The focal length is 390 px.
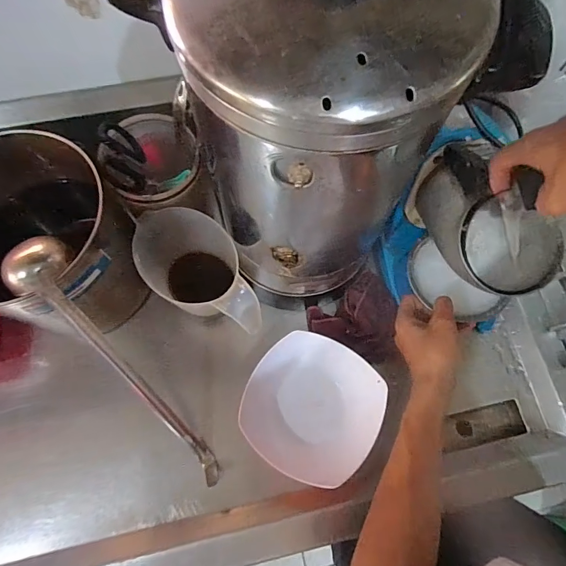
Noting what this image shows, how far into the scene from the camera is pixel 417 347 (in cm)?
47.5

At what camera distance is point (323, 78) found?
0.724 ft

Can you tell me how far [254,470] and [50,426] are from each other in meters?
0.299

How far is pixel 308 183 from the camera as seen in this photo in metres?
0.284

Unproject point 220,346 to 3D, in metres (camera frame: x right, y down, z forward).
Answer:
(-0.092, 0.095, 0.583)

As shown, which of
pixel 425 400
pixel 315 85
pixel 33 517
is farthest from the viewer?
pixel 33 517

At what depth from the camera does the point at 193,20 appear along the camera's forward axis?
0.768 feet

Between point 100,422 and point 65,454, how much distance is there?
2.29 inches

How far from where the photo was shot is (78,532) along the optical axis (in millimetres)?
507

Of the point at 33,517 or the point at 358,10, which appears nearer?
the point at 358,10

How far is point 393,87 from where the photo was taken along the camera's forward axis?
0.222m

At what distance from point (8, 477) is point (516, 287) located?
2.197 ft

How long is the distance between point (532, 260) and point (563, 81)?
29.3 cm

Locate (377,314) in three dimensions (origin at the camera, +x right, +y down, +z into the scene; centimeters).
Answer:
(13.8, 4.6, 57.4)

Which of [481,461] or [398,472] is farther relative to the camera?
[481,461]

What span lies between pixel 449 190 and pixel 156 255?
1.244ft

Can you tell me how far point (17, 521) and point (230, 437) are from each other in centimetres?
29.1

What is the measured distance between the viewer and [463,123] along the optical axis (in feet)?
1.583

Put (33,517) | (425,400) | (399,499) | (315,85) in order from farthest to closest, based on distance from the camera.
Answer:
(33,517), (425,400), (399,499), (315,85)

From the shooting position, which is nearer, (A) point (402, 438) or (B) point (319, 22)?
(B) point (319, 22)

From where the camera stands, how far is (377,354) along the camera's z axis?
0.561m

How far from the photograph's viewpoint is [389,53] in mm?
224

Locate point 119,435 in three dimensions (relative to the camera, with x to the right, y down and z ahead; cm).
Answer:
(-24.1, 22.4, 57.6)
